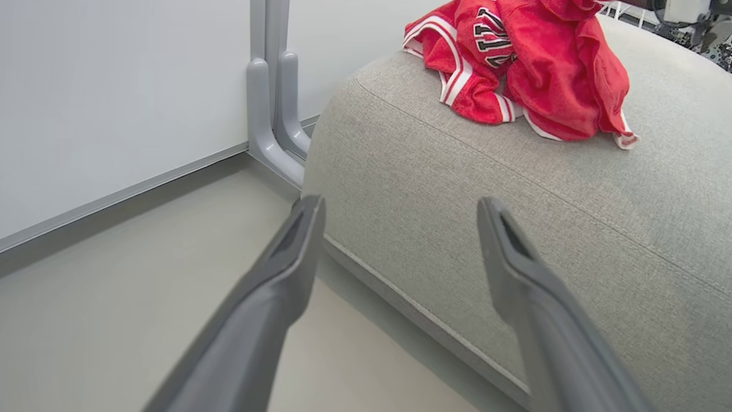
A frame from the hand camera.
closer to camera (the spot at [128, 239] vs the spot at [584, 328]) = The spot at [584, 328]
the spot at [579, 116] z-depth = 349 mm
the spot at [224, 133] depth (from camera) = 691 mm
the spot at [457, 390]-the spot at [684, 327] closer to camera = The spot at [684, 327]
